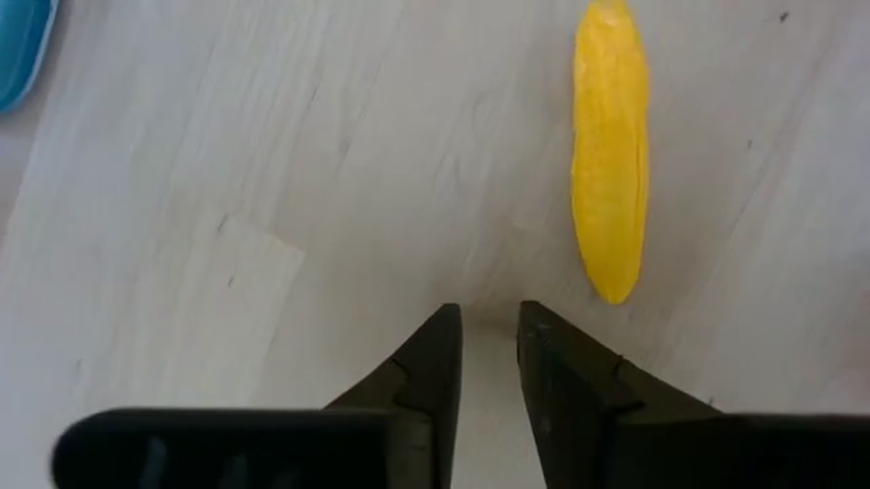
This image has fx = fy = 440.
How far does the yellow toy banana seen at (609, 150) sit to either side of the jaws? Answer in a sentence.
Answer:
I need to move sideways to line up with the yellow toy banana seen at (609, 150), and the move is 2.6 centimetres to the right.
